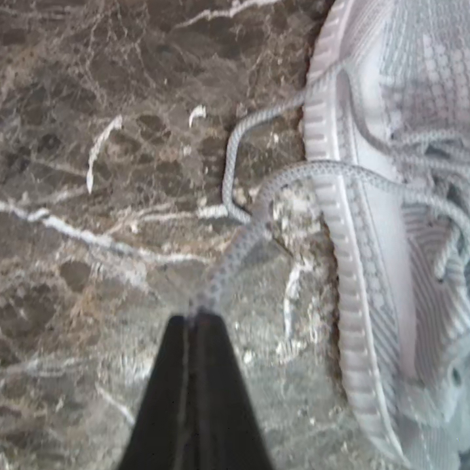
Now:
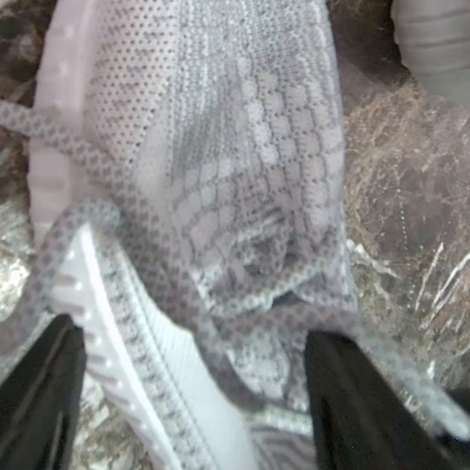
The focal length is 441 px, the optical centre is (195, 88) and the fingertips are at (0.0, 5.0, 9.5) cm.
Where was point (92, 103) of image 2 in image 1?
[346, 36]
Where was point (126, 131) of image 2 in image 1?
[359, 48]
